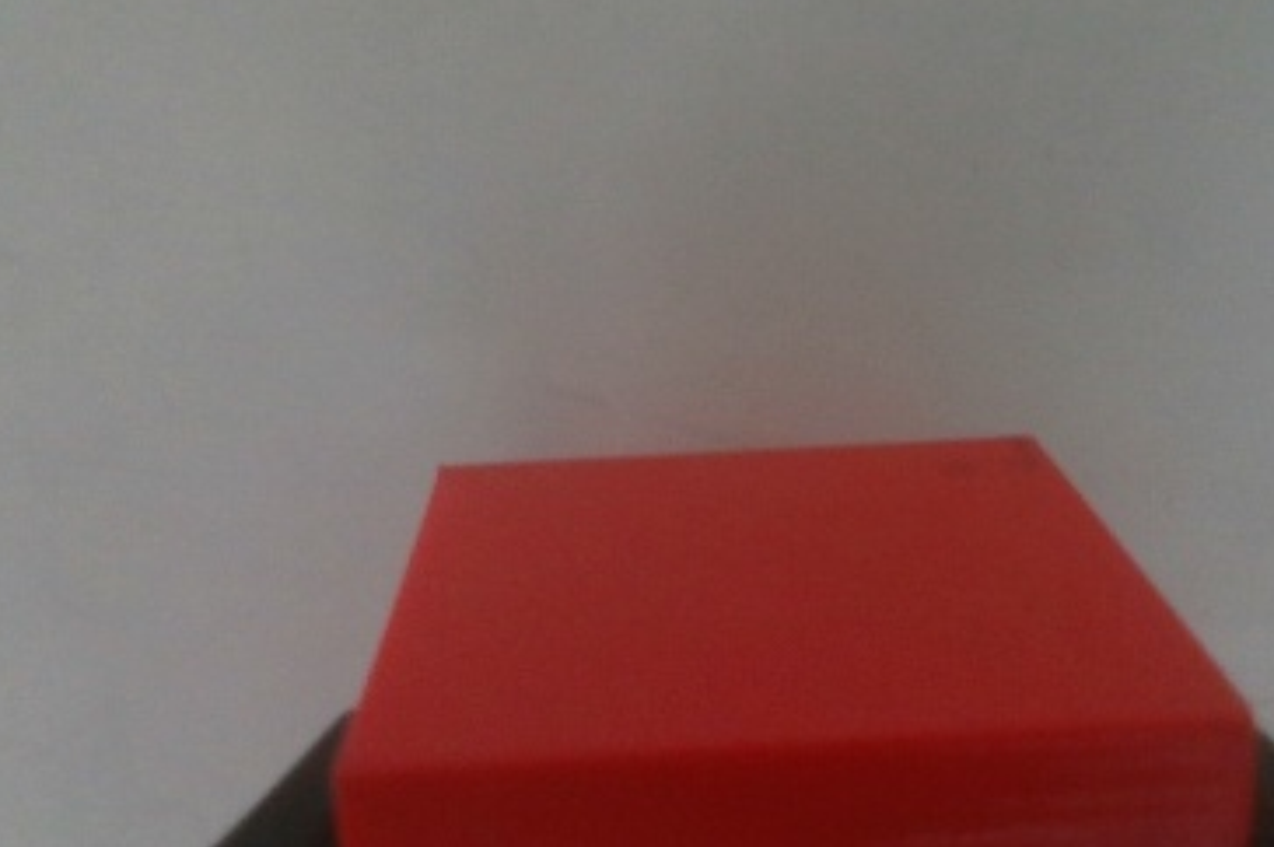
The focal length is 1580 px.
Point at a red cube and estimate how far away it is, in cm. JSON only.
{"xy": [799, 750], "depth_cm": 9.0}
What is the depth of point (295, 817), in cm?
9.8
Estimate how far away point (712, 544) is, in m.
0.12
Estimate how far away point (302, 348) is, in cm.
14.7
